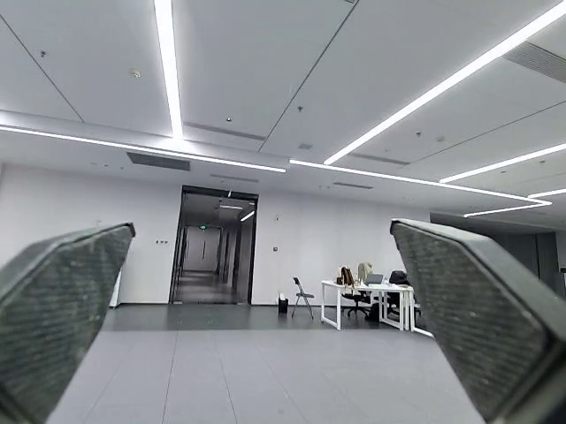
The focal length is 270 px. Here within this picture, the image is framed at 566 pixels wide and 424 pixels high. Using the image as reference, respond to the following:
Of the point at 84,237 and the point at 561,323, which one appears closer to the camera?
the point at 561,323

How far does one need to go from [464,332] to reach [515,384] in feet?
0.041

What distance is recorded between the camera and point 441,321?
69mm

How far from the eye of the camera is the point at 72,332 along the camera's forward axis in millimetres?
63

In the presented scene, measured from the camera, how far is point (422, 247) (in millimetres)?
75

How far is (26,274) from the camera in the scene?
0.051 m

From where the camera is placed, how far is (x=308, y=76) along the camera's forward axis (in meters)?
2.207

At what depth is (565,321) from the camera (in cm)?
4.4

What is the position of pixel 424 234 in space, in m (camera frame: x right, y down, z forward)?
(0.039, 0.003, 0.073)

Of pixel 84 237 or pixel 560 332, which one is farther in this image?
pixel 84 237

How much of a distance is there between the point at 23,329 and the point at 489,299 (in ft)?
0.302

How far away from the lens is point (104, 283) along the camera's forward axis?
0.251 ft

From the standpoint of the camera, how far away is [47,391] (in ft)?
0.180

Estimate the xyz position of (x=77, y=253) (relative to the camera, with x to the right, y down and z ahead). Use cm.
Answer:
(-4.8, 0.8, 6.3)

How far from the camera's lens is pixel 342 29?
1770 millimetres

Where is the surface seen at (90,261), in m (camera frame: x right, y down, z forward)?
(-0.048, 0.010, 0.069)

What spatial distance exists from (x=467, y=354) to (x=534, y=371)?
15 mm

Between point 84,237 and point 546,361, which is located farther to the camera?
point 84,237

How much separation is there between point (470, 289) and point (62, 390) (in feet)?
0.306

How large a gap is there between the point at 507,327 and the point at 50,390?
9.3 centimetres

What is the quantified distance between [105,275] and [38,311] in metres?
0.024
